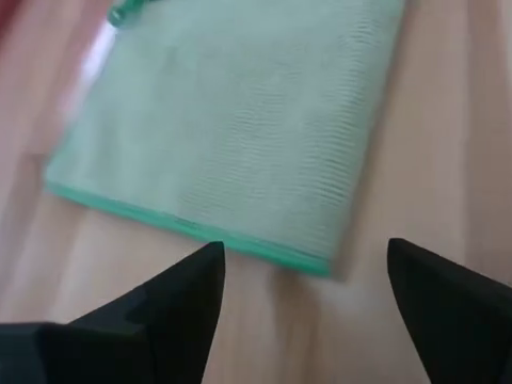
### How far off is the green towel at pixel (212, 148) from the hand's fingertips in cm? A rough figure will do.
7 centimeters

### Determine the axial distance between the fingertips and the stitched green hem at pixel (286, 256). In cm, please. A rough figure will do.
1 centimeter

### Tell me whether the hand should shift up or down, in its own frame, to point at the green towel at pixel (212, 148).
up

